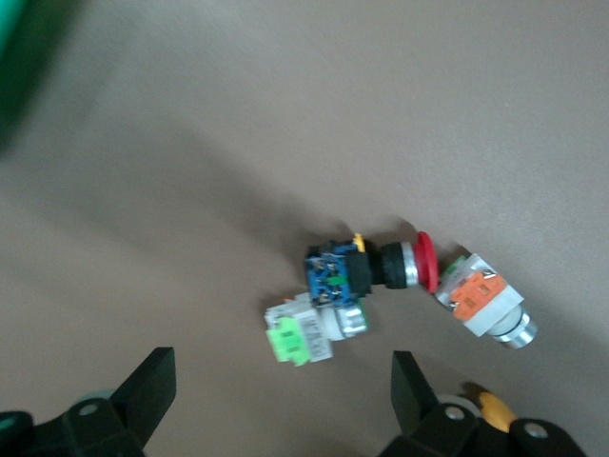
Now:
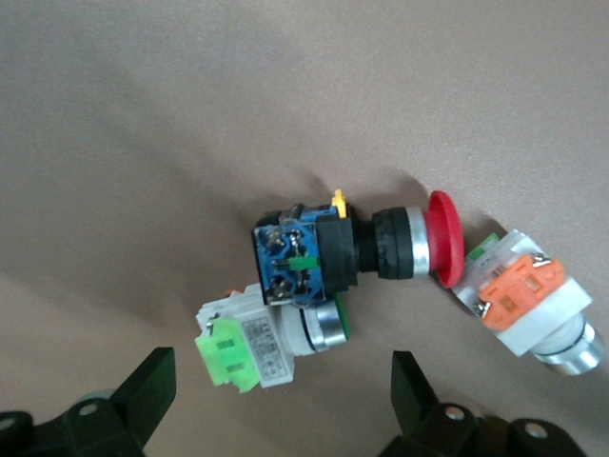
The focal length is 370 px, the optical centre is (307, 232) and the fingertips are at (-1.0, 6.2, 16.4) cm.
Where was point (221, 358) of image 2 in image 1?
[283, 343]
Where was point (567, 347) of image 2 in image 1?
[511, 329]
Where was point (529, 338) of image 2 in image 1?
[484, 325]
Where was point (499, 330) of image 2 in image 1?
[464, 320]
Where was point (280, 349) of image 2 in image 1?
[323, 336]
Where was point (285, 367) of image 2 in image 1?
[326, 348]
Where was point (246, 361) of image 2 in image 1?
[301, 345]
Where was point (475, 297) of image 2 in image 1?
[448, 299]
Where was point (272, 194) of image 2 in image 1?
[312, 234]
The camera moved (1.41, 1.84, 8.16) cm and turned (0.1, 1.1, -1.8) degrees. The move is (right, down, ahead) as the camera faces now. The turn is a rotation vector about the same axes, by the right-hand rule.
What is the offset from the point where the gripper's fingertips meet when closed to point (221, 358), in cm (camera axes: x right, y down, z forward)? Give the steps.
Same point in image 1: (283, 343)
Lens distortion: small
With the camera's turn undone = (283, 343) rotated by (-0.1, -1.1, 1.8) degrees = (272, 343)
Parallax in x = 272 - 221 = 51 px
Pixels from centre = 272 - 307 = -35 px
Depth = (focal length * move right - pixels from centre * move ahead) / parallax = (370 * 1.41 - (-35) * 8.16) / 51 = (521.7 - (-285.6)) / 51 = 807.3 / 51 = 15.8 cm
Right of the camera = (x - centre x) * depth / focal length = (221 - 307) * 15.8 / 370 = -3.7 cm
Down from the camera = (y - centre y) * depth / focal length = (358 - 232) * 15.8 / 370 = 5.4 cm
Offset = (right, down, depth) - fingertips = (-3.7, 5.4, 15.8) - (-1.0, 6.2, 16.4) = (-2.7, -0.8, -0.6) cm
Between the fingers? maybe
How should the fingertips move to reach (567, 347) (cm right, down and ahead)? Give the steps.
Same point in image 1: (511, 329)
Lens distortion: small
With the camera's turn undone = (511, 329) rotated by (-0.1, -1.1, 1.8) degrees = (499, 335)
Parallax in x = 499 - 567 = -68 px
Pixels from centre = 499 - 307 = 192 px
Depth = (focal length * move right - pixels from centre * move ahead) / parallax = (370 * 1.41 - 192 * 8.16) / (-68) = (521.7 - 1566.72) / (-68) = -1045.02 / (-68) = 15.4 cm
Right of the camera ≈ 11.0 cm
Down from the camera ≈ 4.8 cm
Offset = (right, down, depth) - fingertips = (11.0, 4.8, 15.4) - (-1.0, 6.2, 16.4) = (12.0, -1.4, -1.0) cm
Between the fingers? no
